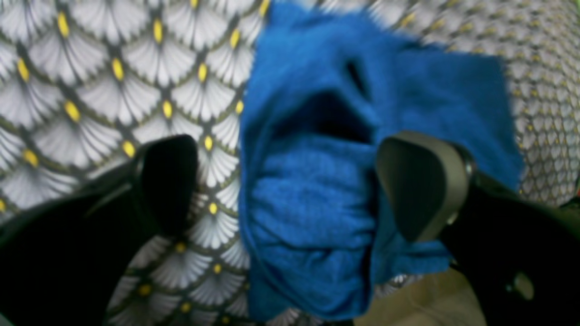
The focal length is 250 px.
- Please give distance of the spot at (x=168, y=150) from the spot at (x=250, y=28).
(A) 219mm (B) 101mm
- B
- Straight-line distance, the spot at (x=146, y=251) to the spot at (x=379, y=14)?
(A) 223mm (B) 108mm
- A
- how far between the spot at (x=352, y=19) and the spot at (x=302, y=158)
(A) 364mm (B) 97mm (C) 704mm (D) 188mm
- B
